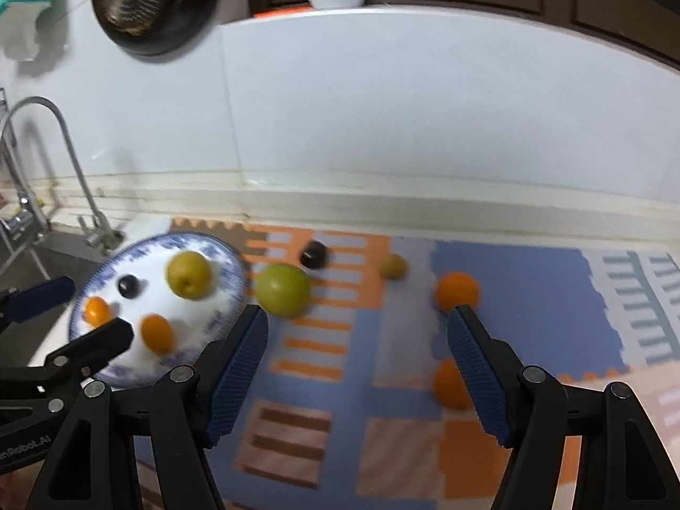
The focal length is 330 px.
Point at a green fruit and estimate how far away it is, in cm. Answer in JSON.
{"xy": [283, 287], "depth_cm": 25.9}
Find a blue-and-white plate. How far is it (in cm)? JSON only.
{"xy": [204, 320], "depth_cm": 26.5}
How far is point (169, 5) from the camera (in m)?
0.239
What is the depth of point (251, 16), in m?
0.324
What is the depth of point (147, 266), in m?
0.326
